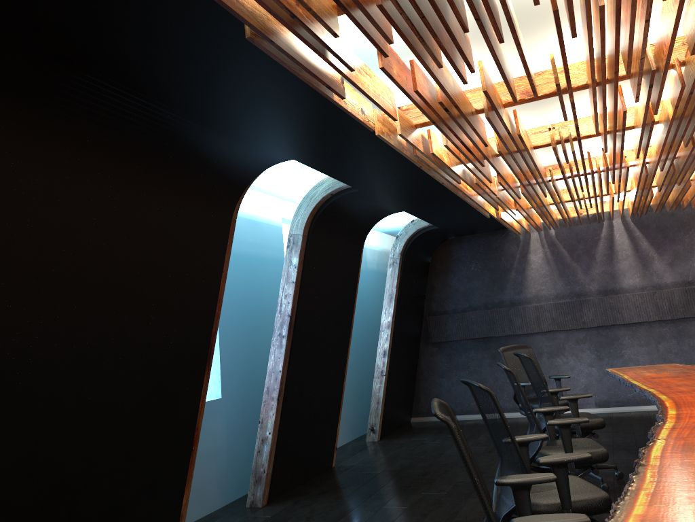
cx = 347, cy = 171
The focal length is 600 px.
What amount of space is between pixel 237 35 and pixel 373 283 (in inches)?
353

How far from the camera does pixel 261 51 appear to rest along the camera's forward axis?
315 centimetres

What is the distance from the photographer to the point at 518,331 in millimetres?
9975

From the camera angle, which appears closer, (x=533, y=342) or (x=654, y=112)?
(x=654, y=112)

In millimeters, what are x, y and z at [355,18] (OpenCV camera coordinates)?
(35, -685, 2671)

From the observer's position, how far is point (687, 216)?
9.36 meters

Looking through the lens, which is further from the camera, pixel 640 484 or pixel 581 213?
pixel 581 213

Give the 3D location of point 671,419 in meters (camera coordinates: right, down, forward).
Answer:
(2.11, 1.61, 3.88)

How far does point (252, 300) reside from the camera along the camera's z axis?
7408mm

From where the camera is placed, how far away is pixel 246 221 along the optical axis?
25.1ft

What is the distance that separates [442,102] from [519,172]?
2708 mm

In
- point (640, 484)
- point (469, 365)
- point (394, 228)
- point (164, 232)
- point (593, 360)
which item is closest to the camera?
point (640, 484)

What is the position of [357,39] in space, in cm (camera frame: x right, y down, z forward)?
(7, -93, 422)

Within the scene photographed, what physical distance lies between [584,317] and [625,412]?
58.0 inches

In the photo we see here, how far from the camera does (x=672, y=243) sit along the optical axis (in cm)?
936

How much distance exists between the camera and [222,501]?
20.2 ft

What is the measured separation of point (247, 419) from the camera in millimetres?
6827

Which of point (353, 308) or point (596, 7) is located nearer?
point (596, 7)

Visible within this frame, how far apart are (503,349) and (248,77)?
556cm

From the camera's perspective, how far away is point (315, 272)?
6684 millimetres

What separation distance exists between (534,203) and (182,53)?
5.90 meters

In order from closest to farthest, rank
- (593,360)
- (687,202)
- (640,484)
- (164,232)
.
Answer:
(640,484) → (164,232) → (687,202) → (593,360)

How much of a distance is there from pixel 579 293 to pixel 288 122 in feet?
24.2
